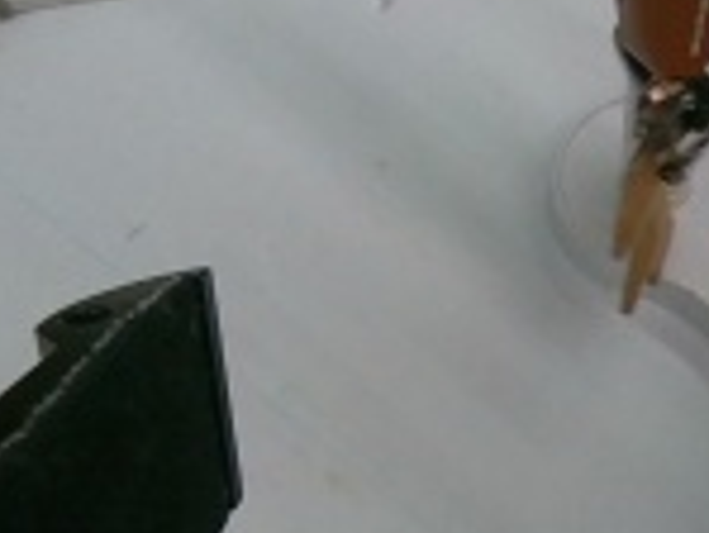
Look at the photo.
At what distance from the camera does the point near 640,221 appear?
23.1 cm
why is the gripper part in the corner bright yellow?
it isn't yellow, it's a very dark, nearly black color.
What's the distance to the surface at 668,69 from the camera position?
18.4 cm
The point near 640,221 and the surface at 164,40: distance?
17.1 cm
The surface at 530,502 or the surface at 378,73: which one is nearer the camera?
The surface at 530,502
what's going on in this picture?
it's a blurry view of a pale surface with a dark gripper jaw at the lower left and a reddish-brown object with narrow tan pieces and shiny metal bits at the right.
